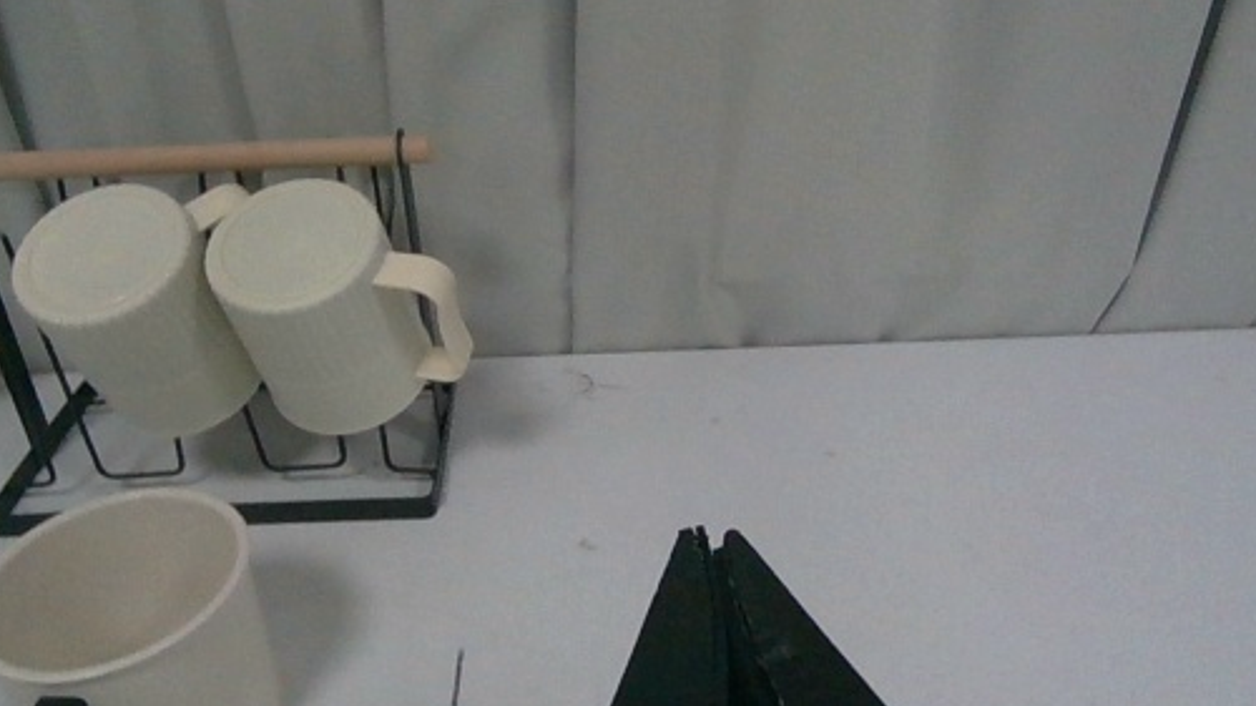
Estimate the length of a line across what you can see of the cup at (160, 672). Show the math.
Physical size ≈ 8.2 cm
Edge pixels: (20, 702), (268, 650)
Size in pixels = √((268 − 20)² + (702 − 650)²) = 253 px
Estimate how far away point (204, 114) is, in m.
0.524
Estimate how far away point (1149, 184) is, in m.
0.560
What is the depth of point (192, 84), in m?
0.514
